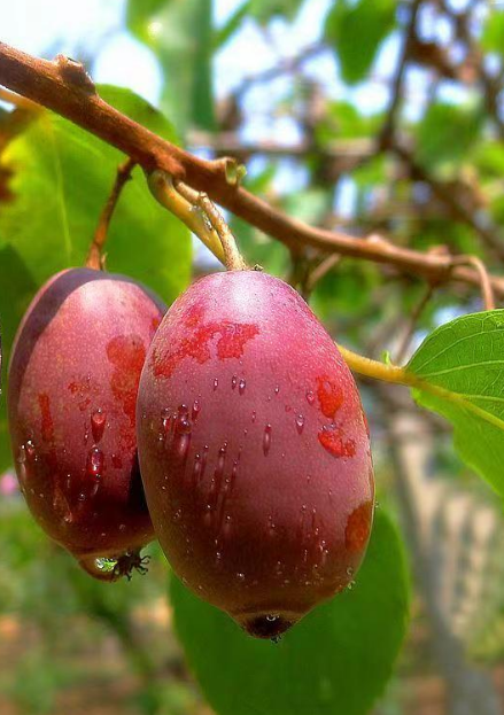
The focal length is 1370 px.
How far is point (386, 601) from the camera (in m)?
0.187
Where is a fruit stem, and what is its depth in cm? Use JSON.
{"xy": [107, 217], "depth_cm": 16.8}
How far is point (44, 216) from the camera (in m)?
0.193
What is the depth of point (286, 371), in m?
0.134
